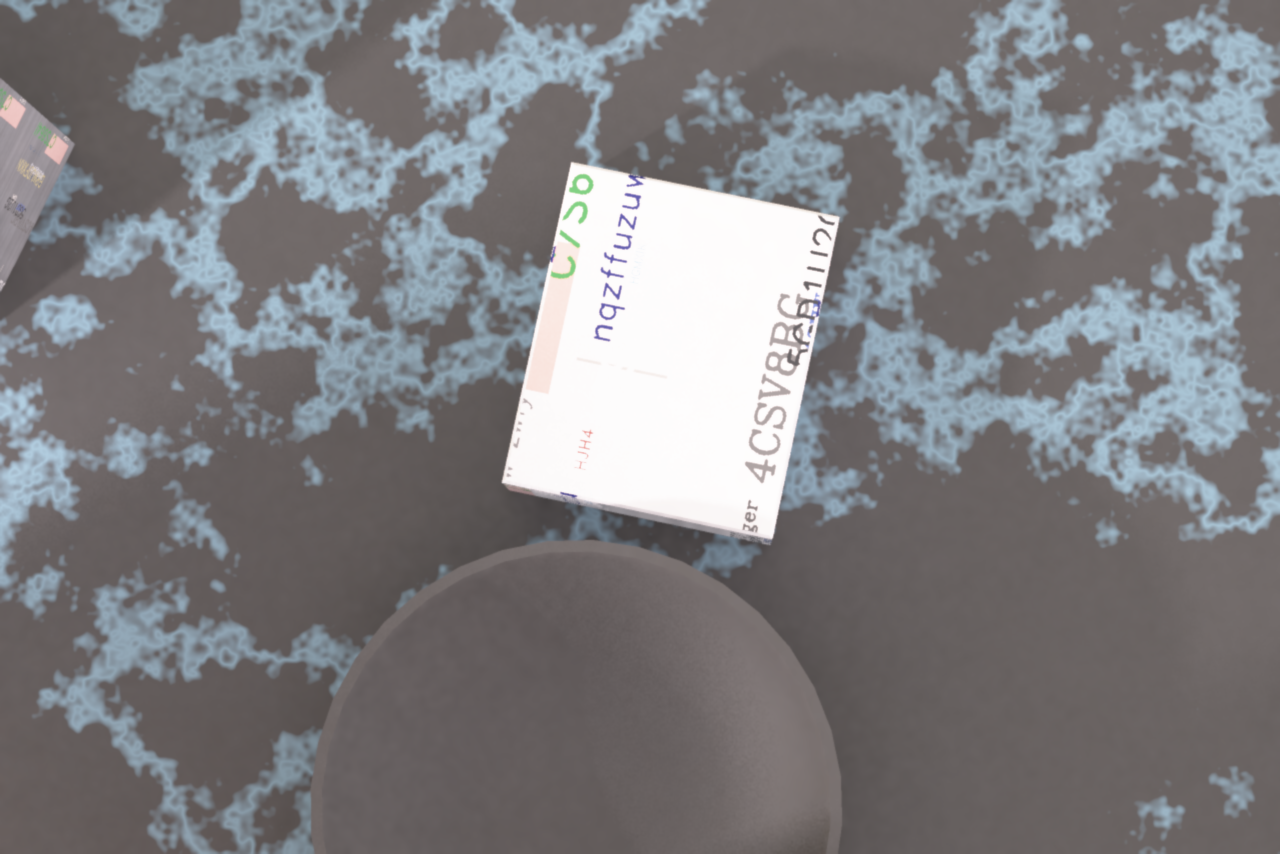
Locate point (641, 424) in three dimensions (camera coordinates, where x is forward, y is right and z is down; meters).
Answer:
(0.799, 0.000, -0.001)

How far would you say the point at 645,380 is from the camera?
2.626 ft

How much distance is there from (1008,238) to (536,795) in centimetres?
19.9

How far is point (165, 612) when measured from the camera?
826 mm

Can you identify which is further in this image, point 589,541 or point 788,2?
point 788,2

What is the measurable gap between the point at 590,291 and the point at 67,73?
0.164m

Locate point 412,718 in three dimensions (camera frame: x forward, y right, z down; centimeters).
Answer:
(80.9, -6.1, 7.8)

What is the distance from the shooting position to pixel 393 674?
80.1 centimetres

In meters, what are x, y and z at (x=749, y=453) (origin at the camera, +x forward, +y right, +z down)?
(0.797, 0.029, 0.007)

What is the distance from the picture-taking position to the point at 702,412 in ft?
2.621

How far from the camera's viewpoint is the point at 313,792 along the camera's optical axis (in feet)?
2.565

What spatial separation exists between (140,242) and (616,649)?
0.571 ft

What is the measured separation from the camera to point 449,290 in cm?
83.2

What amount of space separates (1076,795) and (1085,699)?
26mm

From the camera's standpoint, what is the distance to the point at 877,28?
0.836m

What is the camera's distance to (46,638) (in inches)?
32.52

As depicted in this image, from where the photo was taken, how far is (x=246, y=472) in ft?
2.720

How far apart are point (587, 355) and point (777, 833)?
0.136 meters

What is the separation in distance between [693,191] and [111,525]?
184 mm
